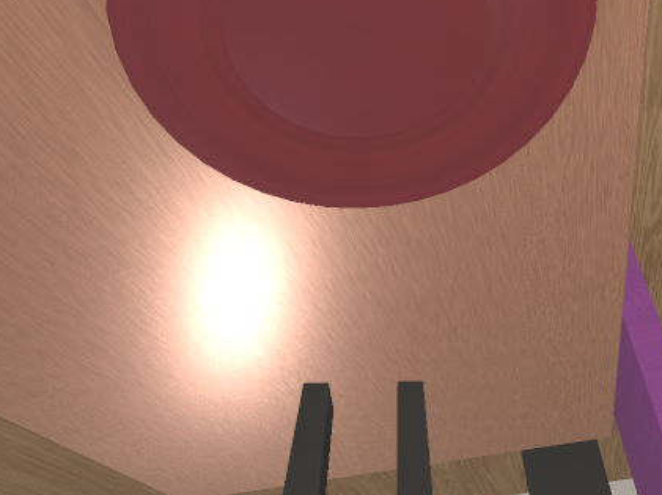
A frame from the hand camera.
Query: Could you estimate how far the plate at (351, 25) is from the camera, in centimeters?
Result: 34.6 centimeters.
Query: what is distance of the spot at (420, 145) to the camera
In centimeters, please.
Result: 41.2 centimeters.
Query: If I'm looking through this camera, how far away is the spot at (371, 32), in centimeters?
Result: 34.9 centimeters.
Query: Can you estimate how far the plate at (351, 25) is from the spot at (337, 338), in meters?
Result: 0.368 meters.
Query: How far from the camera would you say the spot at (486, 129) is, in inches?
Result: 15.5 inches.
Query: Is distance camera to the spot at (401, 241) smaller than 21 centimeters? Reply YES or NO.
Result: NO.
